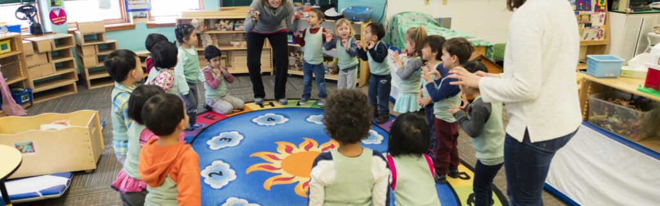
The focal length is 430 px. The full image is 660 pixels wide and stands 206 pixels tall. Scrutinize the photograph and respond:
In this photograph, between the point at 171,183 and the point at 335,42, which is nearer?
the point at 171,183

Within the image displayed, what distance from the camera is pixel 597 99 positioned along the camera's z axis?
8.22 ft

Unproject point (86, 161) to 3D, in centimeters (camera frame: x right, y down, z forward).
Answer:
(-174, 42, 310)

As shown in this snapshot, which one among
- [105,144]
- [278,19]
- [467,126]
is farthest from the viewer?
[278,19]

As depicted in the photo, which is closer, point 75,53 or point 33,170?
point 33,170

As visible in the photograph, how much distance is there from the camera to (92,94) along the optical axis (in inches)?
201

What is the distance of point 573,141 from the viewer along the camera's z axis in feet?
8.65

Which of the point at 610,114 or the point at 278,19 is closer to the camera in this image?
the point at 610,114

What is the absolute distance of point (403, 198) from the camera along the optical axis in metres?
1.76

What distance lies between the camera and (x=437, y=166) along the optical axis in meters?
2.93

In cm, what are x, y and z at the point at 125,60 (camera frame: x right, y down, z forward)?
(-113, -24, 240)

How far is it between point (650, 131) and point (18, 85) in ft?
18.9

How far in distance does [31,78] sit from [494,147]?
487 cm

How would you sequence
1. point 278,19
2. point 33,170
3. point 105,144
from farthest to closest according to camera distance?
point 278,19, point 105,144, point 33,170

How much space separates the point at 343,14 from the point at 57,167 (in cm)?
339

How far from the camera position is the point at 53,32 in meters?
5.20

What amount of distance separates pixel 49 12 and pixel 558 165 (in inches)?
218

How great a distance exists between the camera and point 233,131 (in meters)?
3.87

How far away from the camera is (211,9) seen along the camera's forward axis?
6.23m

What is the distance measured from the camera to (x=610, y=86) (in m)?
2.51

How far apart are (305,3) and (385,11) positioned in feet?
4.36

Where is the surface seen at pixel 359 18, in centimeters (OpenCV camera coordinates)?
(35, -99, 507)

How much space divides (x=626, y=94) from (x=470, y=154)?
1206 mm
